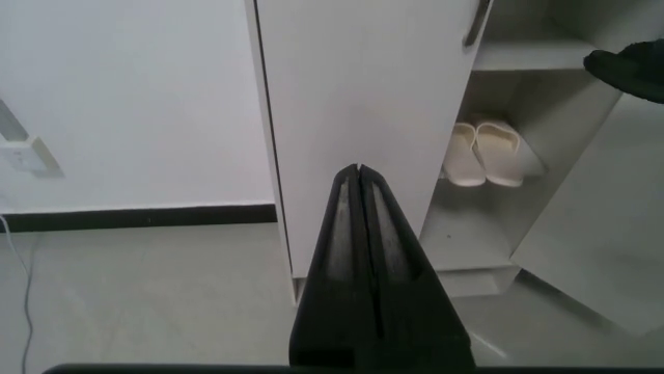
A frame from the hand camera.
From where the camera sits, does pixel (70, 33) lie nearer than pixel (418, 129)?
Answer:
no
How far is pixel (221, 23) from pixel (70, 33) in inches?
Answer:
10.2 inches
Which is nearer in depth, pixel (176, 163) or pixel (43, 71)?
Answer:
pixel (43, 71)
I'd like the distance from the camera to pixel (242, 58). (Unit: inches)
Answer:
24.6 inches
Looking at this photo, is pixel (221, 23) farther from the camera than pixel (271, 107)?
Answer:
yes
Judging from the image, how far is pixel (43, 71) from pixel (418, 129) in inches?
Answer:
26.6 inches
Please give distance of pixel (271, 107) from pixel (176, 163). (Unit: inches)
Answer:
19.2 inches
